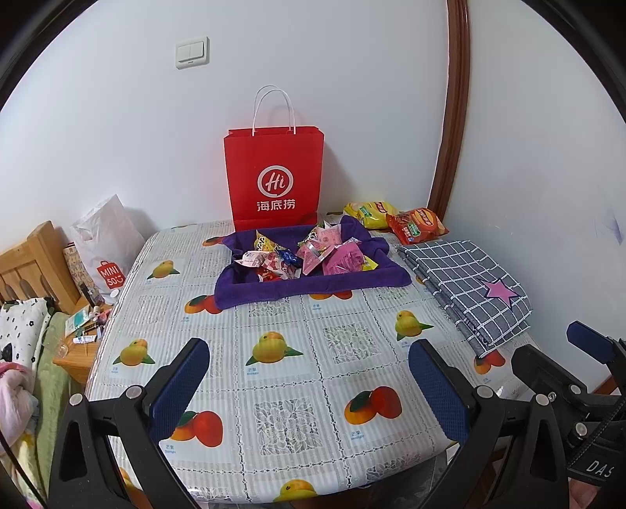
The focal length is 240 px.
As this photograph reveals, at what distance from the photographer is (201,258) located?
1.798 ft

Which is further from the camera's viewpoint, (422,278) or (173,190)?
(173,190)

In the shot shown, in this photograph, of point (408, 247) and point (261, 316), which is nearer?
point (261, 316)

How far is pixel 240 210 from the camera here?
1.895ft

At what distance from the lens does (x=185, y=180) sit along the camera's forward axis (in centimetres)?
59.4

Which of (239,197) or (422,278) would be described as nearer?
(422,278)

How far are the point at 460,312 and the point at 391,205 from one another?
438mm

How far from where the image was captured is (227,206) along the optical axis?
68.0cm

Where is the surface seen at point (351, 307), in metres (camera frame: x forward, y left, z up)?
(0.442, -0.078, -0.064)

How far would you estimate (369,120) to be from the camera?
1.943 feet

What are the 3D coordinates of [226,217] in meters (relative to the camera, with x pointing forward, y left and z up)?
(0.703, 0.257, 0.172)

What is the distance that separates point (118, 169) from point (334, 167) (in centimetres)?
67.1

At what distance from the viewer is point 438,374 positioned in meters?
0.080

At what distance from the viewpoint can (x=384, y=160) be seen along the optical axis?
68.5 cm

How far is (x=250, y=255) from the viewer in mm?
468

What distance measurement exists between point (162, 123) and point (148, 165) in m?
0.129

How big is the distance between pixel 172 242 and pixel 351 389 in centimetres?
58.9

